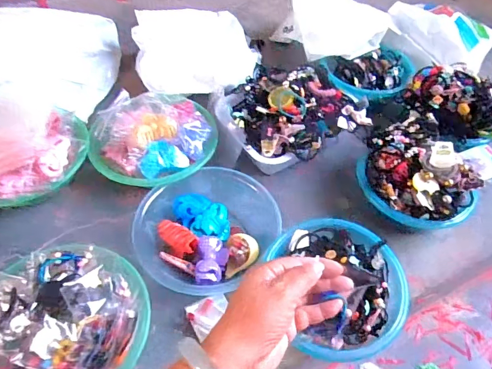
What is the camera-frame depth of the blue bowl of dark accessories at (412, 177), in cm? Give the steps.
Edges: (379, 130), (451, 224)
Physical size across the line of sight ≈ 22.6 cm
Apparent size = sqrt((451 - 379)^2 + (224 - 130)^2) = 118 px
Focal length ≈ 390 px
Distance = focal length * physical size / apparent size = 390 * 22.6 / 118 = 74.7 cm
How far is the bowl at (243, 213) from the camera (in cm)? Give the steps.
Edges: (131, 230), (282, 230)
Physical size across the line of sight ≈ 26.3 cm
Apparent size = 282 - 131 = 151 px
Distance = focal length * physical size / apparent size = 390 * 26.3 / 151 = 67.9 cm
